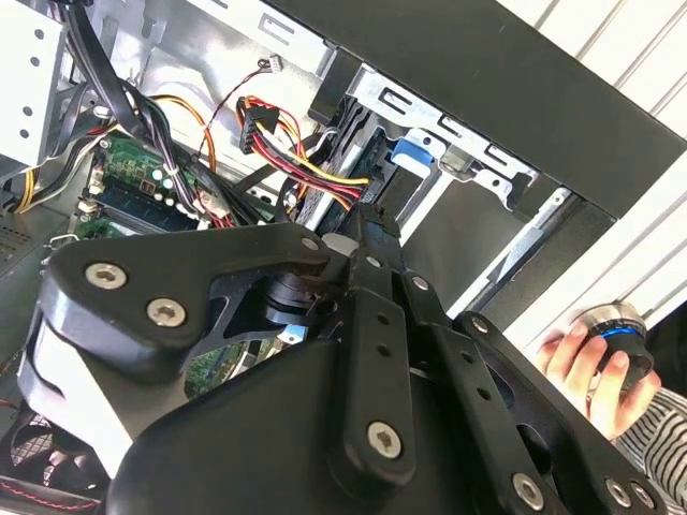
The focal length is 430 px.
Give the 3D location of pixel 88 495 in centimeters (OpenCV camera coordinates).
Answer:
(-19.6, 18.5, 32.6)

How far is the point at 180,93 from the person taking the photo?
0.313 metres

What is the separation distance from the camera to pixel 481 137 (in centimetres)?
15.9

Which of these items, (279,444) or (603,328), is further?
(603,328)

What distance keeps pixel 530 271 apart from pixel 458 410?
0.408ft

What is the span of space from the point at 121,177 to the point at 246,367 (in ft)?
0.589

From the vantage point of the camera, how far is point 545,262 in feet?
0.600

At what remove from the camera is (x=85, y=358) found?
0.213 feet

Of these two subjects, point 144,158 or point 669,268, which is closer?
point 144,158

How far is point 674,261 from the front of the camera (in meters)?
0.391

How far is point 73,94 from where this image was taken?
0.792 feet

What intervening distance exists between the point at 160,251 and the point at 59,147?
218 millimetres

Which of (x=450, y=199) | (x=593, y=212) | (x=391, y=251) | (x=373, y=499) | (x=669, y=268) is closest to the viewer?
(x=373, y=499)

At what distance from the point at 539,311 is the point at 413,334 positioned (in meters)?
0.363

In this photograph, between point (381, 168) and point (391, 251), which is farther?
point (381, 168)

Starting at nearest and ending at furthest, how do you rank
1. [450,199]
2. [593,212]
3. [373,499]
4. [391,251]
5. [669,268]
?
1. [373,499]
2. [391,251]
3. [593,212]
4. [450,199]
5. [669,268]

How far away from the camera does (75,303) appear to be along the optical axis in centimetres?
6.3

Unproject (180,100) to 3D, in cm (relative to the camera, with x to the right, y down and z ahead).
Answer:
(-11.3, -10.9, 29.7)

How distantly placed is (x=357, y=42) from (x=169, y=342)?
11.5 cm

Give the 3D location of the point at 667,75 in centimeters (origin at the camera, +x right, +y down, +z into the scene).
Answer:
(23.6, -13.1, 30.6)

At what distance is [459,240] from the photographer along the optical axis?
271mm

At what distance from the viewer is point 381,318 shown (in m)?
0.092

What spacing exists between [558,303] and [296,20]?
0.382m
